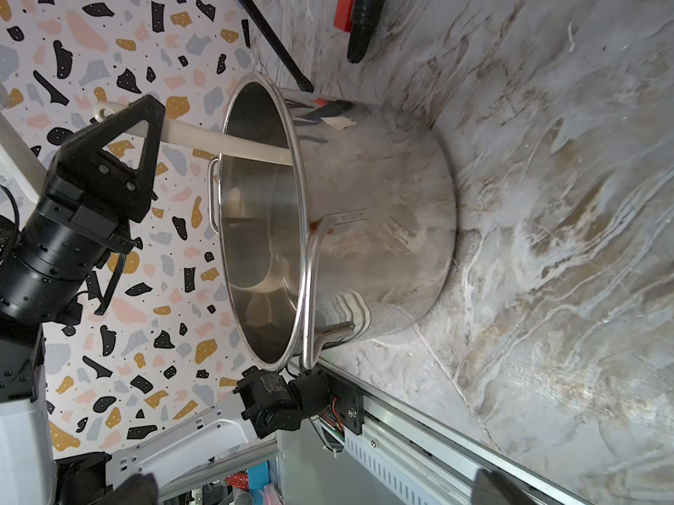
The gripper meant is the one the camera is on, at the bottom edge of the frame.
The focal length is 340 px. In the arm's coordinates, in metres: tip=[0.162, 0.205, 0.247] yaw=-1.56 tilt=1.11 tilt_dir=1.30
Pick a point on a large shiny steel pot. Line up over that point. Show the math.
Large shiny steel pot: pixel (336, 231)
Going straight down, the gripper lands at: (670, 348)
Error right in the image: about -0.141 m
Error up in the image: about 0.061 m
Image right, in the arm's axes = (cos(yaw), sin(yaw)) = (cos(-1.56), sin(-1.56)) = (0.011, -1.000)
Image up, in the arm's axes = (-sin(yaw), cos(yaw)) = (1.000, 0.011)
Move = error right * image right + error up * image up = -0.141 * (0.011, -1.000) + 0.061 * (1.000, 0.011) = (0.059, 0.142) m
Goal = tip + move = (0.162, 0.205) + (0.059, 0.142) = (0.221, 0.347) m
Distance to move = sqrt(0.059^2 + 0.142^2) = 0.154 m
Lined up already (within 0.02 m)? 0.154 >= 0.02, so no
